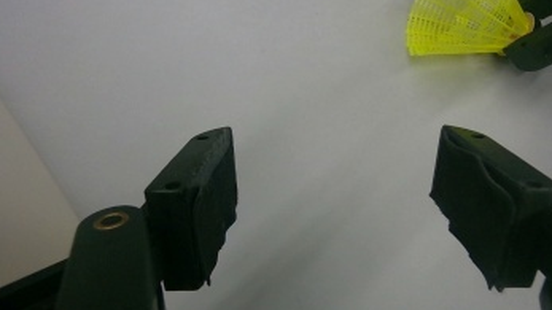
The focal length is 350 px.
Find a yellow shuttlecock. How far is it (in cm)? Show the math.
Location: (466, 18)
Edges: (409, 15), (530, 15)
Span in pixels = 530 − 409 = 121 px
Real span ≈ 6.7 cm
Distance from the camera = focal length × real span ÷ span in pixels = 350 × 6.7 ÷ 121 = 19.4 cm
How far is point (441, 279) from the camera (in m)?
0.16
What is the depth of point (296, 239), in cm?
15.9
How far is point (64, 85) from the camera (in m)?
0.17
